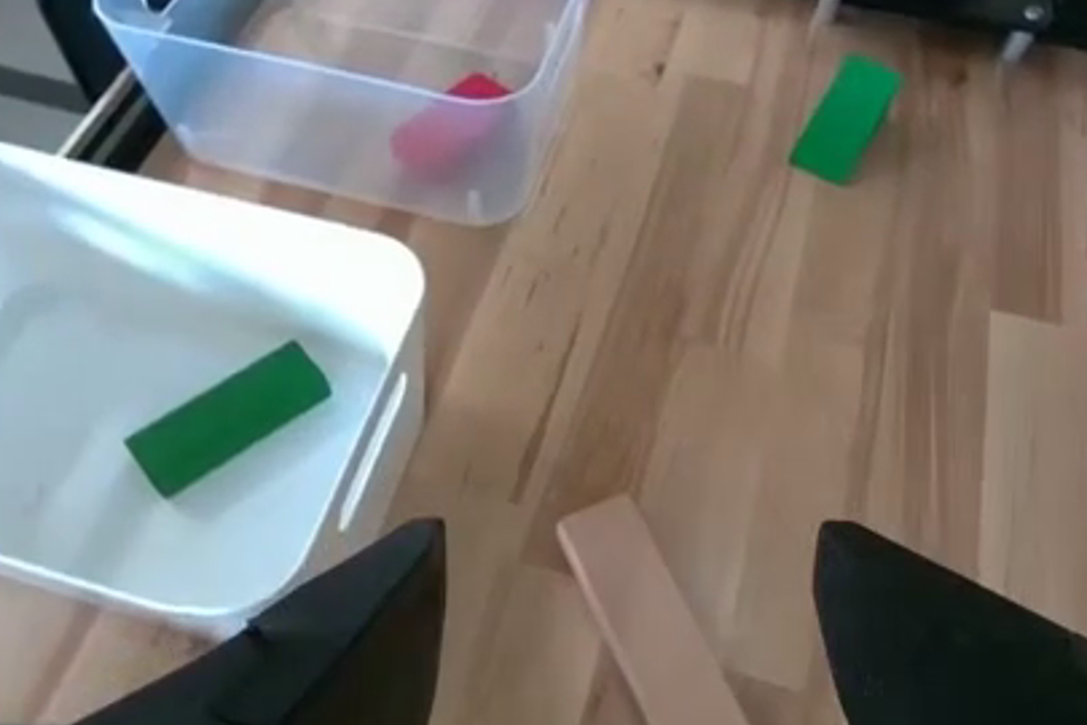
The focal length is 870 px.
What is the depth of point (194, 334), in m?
0.366
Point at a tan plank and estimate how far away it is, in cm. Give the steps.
Position in the image: (672, 702)
Opposite edges: (629, 690), (710, 649)
Size in pixels = sqrt((710 - 629)**2 + (690 - 649)**2) = 91 px
Physical size ~ 3.1 cm
Depth = focal length * physical size / size in pixels = 870 * 3.1 / 91 = 29.6 cm
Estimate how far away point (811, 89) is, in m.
0.461
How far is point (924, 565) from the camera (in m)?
0.092
